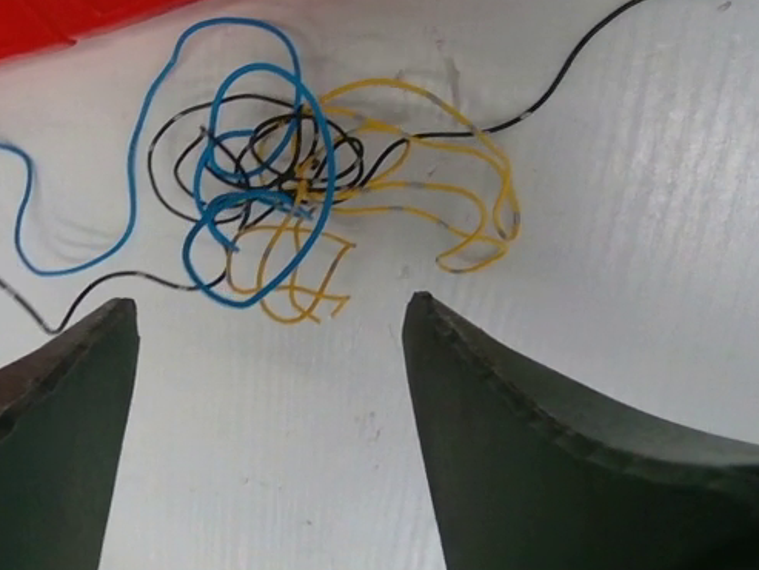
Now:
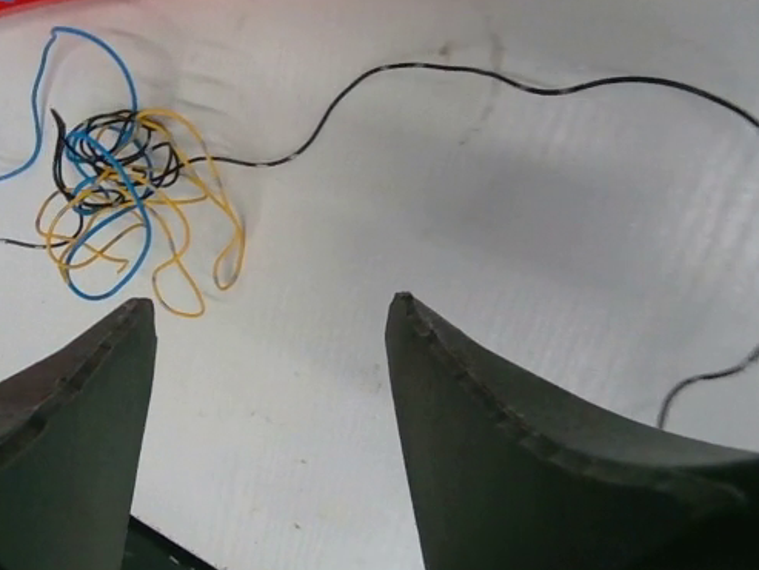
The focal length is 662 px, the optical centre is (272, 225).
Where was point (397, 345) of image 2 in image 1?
on the gripper
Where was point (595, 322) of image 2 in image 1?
[593, 339]
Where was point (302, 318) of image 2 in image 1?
[286, 376]
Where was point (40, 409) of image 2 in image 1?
on the gripper
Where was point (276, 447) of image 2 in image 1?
[278, 513]
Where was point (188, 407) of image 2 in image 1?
[175, 486]
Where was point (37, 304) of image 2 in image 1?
out of view
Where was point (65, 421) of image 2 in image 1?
on the gripper
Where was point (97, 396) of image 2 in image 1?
on the gripper
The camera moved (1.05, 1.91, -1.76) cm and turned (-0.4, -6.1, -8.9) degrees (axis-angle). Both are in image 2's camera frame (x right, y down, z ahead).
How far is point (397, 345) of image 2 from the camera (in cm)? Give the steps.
Same point in image 1: it moves with the camera, so can't triangulate
Estimated depth ≈ 14.0 cm
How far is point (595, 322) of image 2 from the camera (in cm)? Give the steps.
Same point in image 1: (593, 339)
Lens distortion: small
With the camera's turn undone = (593, 339) rotated by (0.4, 6.1, 8.9) degrees = (661, 398)
Parallax in y = 398 - 322 = 76 px
Pixels from centre = 398 - 225 = 173 px
Depth = (focal length · move down - pixels from centre · move ahead) / parallax = (662 · 1.91 - 173 · (-1.76)) / 76 = (1264.42 - (-304.48)) / 76 = 1568.9 / 76 = 20.6 cm
